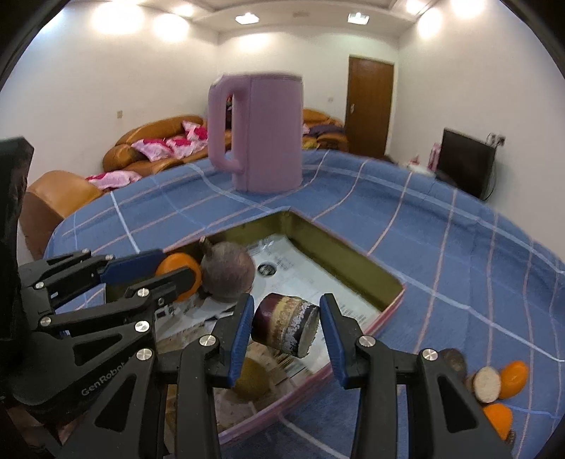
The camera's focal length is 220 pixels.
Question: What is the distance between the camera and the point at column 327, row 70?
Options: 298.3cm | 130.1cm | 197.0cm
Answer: 298.3cm

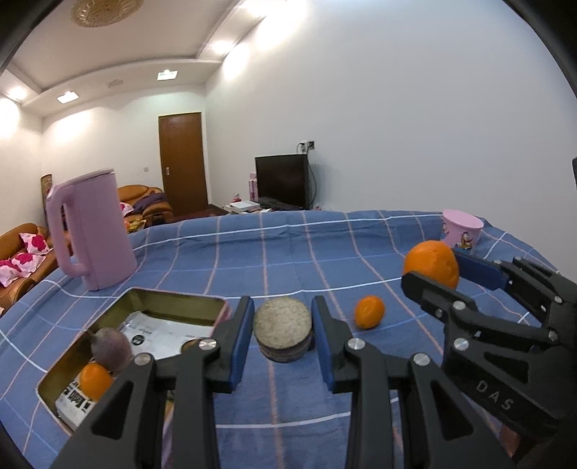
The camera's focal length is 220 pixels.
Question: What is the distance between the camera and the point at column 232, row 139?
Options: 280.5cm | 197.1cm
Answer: 280.5cm

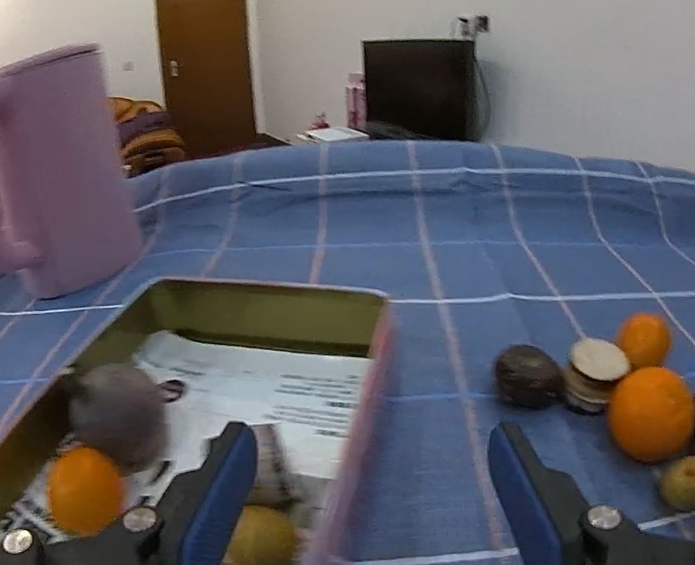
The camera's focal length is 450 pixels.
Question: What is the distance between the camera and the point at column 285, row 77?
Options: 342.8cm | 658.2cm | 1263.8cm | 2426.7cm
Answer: 342.8cm

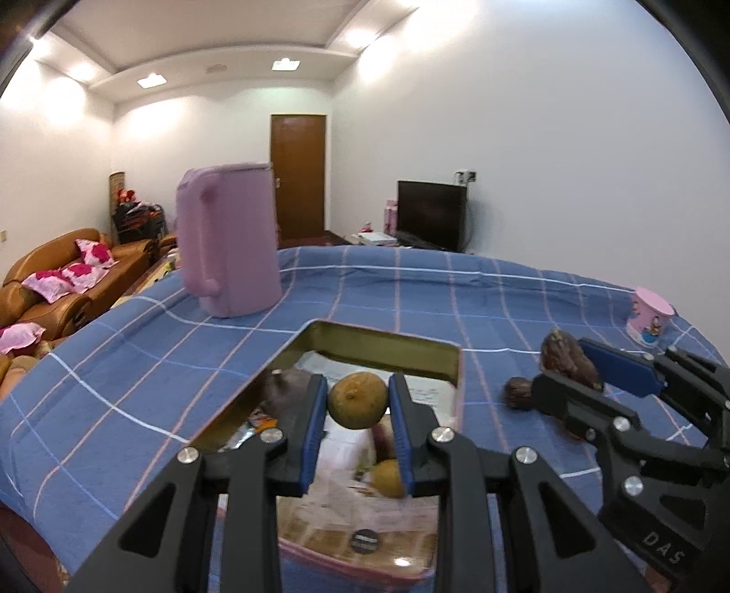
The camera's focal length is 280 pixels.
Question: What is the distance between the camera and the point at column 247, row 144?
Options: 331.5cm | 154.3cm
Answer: 331.5cm

